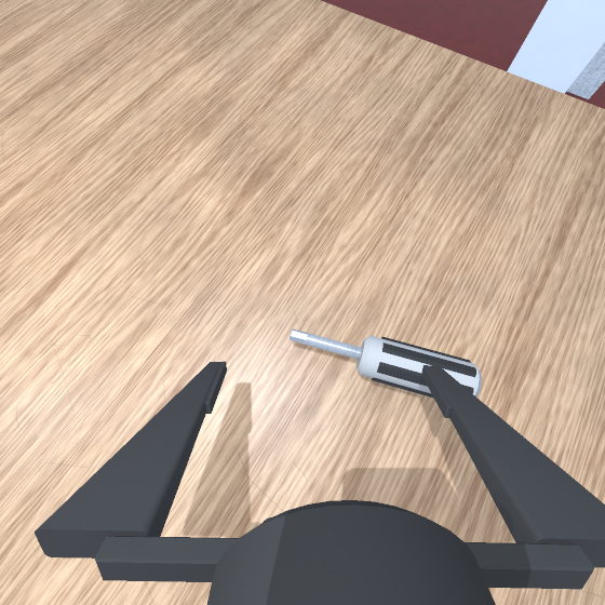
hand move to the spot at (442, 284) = 3.4 in to the right, 0.5 in up, 3.2 in forward.
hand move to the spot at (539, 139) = 7.4 in to the right, 4.3 in up, 6.9 in forward.
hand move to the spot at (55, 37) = 10.0 in to the left, 8.0 in up, 10.4 in forward.
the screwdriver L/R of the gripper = Right.
